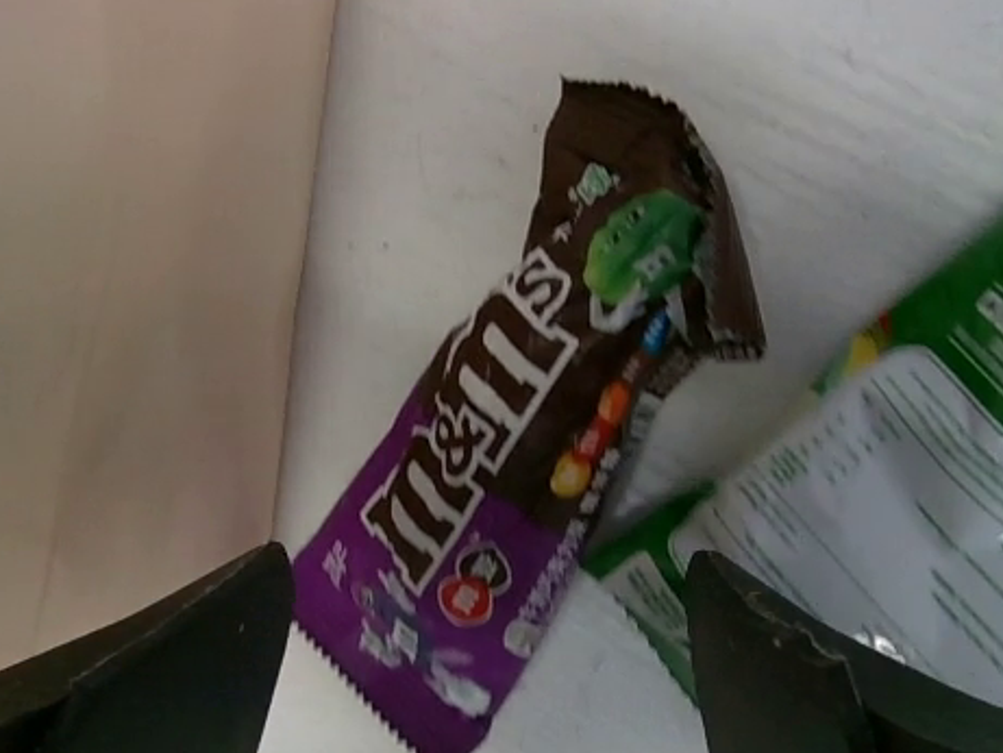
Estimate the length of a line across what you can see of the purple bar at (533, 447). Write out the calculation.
Actual span ≈ 13.3 cm
Edge pixels: (381, 720), (704, 142)
Apparent span = √((704 - 381)² + (720 - 142)²) = 662 px
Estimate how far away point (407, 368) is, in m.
0.19
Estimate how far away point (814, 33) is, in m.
0.14
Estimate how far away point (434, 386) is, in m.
0.17
